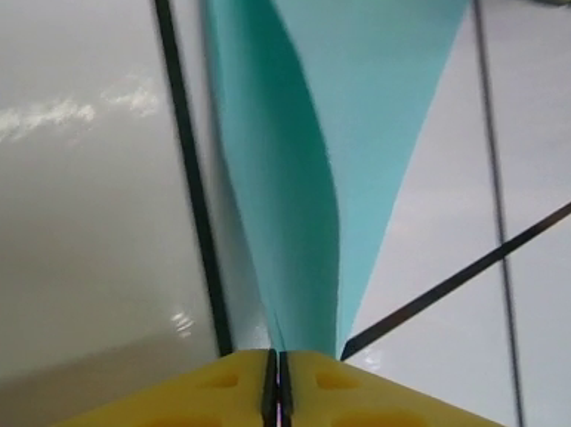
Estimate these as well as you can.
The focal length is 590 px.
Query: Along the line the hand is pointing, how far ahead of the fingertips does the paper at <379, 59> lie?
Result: 6.2 cm
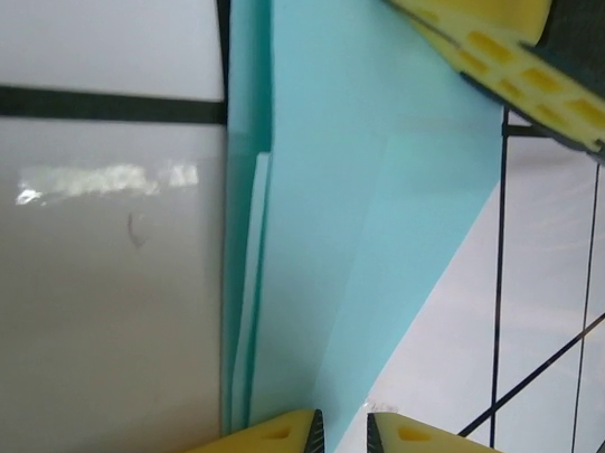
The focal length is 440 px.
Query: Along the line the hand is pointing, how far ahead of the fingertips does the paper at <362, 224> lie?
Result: 2.7 cm
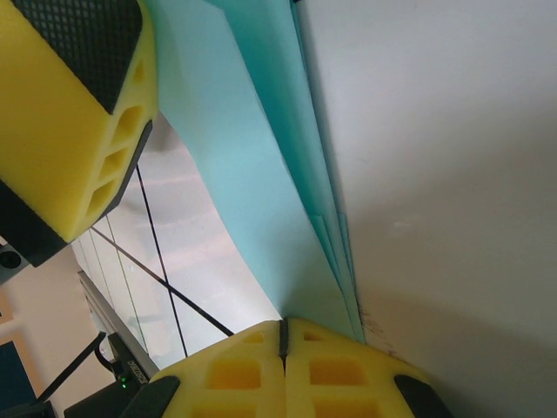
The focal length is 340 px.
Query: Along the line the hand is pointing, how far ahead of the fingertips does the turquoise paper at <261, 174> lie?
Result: 0.8 cm
